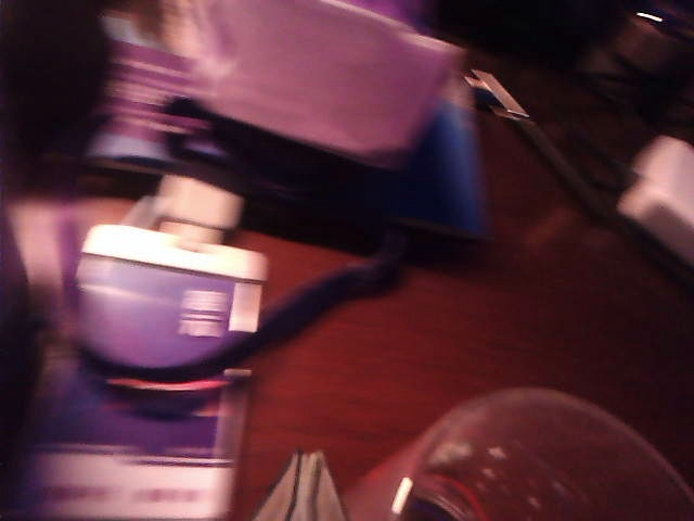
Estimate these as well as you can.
measured distance the spot at pixel x=259, y=392 to the spot at pixel x=311, y=443 (millimetres): 27
measured distance the spot at pixel x=285, y=35 to the spot at pixel x=530, y=376 (millimetres): 180
measured distance the spot at pixel x=118, y=30 to the spot at pixel x=223, y=219 (millimetres): 124
nearest pick (the spot at pixel x=285, y=35, the spot at pixel x=538, y=53): spot at pixel x=285, y=35
closer one (the spot at pixel x=223, y=219, the spot at pixel x=259, y=392): spot at pixel x=259, y=392
the spot at pixel x=118, y=30 distance from lens (millimetres): 251
lens-to-spot at pixel x=311, y=443 distance (millimetres): 179
